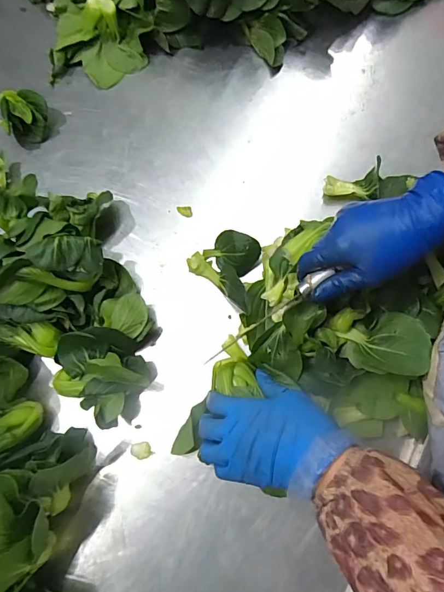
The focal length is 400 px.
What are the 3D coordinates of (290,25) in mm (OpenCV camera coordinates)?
(86, -337, 509)

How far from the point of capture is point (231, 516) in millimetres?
397

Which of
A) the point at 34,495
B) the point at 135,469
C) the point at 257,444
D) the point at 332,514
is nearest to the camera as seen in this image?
the point at 332,514

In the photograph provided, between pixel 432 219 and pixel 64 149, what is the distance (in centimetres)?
43.5

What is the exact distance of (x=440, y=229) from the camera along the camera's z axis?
31.3 cm

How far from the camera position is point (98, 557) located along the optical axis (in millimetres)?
395

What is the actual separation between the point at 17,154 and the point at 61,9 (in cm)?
22.0

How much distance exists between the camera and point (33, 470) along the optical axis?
351 mm

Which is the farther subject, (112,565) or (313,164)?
(313,164)

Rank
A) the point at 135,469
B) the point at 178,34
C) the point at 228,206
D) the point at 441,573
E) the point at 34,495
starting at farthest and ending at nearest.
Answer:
the point at 178,34 > the point at 228,206 > the point at 135,469 > the point at 34,495 > the point at 441,573

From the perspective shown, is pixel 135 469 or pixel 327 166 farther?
pixel 327 166

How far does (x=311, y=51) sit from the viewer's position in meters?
0.525

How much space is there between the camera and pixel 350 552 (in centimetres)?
27.8

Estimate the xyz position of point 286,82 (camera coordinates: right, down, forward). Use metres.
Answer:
(0.083, -0.274, 0.522)

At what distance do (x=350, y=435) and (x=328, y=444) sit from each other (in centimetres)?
2.2

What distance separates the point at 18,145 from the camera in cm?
51.7

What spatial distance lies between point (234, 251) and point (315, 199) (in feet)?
0.399

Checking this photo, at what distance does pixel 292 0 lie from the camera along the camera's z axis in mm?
499

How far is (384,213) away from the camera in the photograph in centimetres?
33.5

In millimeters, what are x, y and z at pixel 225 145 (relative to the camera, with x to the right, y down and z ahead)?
(5, -186, 505)

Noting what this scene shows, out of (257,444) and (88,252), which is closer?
(257,444)

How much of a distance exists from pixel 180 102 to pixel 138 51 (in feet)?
0.280

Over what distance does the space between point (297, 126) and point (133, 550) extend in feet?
1.664
